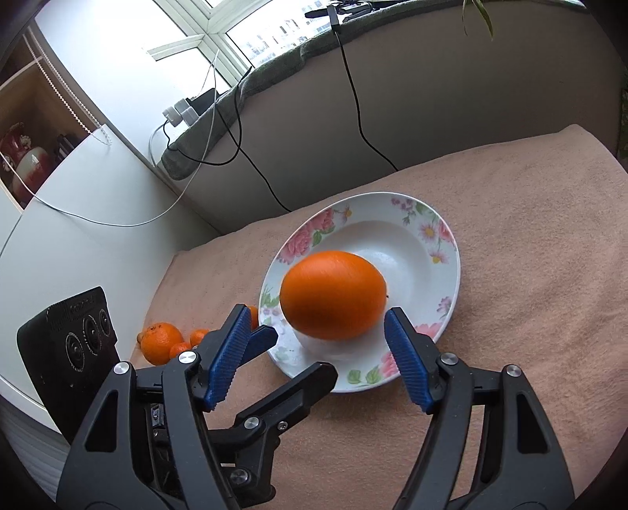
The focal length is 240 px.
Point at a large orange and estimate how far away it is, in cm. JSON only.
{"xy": [332, 296], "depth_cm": 15.7}
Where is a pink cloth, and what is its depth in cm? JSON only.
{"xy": [520, 289], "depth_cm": 13.0}
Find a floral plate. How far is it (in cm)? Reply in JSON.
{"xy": [397, 232], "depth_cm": 20.8}
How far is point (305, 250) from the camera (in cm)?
25.4
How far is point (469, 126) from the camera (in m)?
0.321
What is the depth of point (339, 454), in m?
0.128
